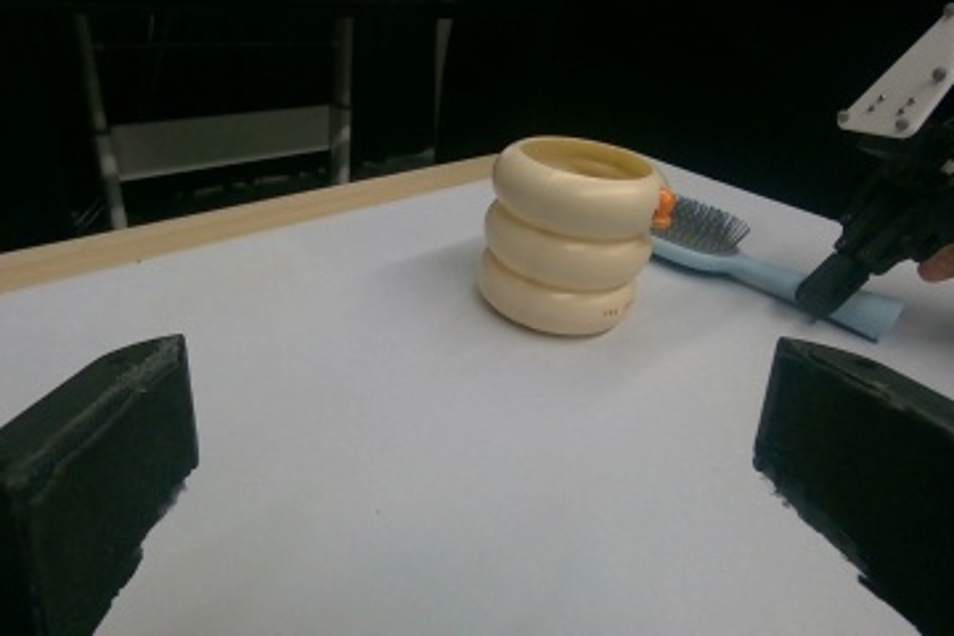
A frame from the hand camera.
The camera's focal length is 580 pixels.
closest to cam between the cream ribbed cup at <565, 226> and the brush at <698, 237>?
The cream ribbed cup.
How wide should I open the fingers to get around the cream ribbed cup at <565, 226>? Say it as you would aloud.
Ten centimetres.
